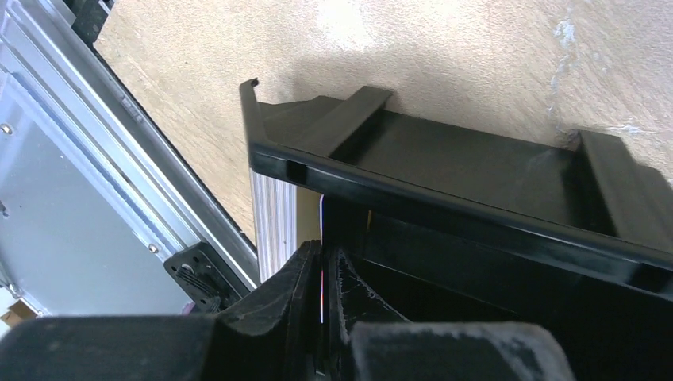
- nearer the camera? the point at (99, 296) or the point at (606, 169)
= point at (606, 169)
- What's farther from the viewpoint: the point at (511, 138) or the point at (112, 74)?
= point at (112, 74)
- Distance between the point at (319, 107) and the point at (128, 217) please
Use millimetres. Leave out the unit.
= 243
